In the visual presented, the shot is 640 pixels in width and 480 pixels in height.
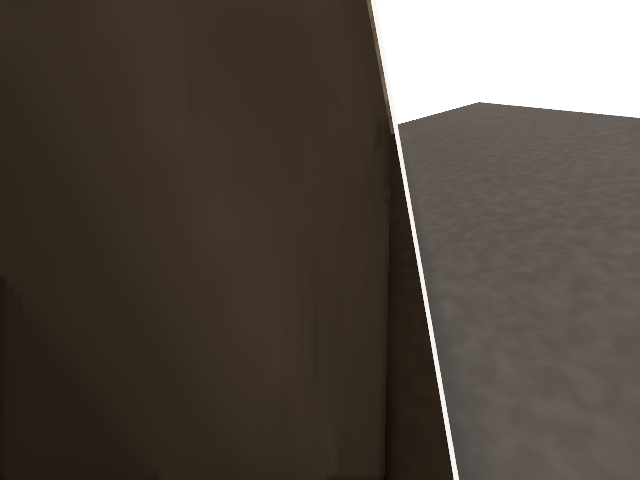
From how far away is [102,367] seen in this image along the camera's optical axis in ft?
0.31

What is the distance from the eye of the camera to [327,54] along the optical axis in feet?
1.83

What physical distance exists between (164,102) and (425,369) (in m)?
0.60

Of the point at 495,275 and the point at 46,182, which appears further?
the point at 495,275

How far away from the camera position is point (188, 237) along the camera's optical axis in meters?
0.14

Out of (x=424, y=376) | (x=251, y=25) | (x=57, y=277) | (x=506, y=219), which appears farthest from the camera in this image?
(x=506, y=219)

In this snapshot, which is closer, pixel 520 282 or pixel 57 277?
pixel 57 277

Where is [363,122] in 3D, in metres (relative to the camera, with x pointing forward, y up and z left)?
(0.961, 0.374, -0.138)

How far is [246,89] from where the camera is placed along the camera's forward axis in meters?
0.22

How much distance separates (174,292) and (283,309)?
0.10m

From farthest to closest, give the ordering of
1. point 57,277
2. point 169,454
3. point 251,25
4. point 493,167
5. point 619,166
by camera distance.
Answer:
point 493,167 → point 619,166 → point 251,25 → point 169,454 → point 57,277

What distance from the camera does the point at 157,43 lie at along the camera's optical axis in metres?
0.14

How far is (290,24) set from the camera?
0.36 m

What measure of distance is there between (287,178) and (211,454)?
0.669ft

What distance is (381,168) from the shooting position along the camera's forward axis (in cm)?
137.0

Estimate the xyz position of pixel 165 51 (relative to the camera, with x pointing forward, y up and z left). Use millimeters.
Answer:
(147, 92, 75)

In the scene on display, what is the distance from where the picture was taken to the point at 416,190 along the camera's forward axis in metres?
1.58

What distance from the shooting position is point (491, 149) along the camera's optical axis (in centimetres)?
191.3

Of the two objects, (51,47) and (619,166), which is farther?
(619,166)

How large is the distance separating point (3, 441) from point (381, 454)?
1.584 ft

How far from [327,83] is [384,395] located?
55.3 centimetres

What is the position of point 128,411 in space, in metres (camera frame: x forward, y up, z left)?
(0.101, -0.057, 0.064)

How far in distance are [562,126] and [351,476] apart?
8.000 feet
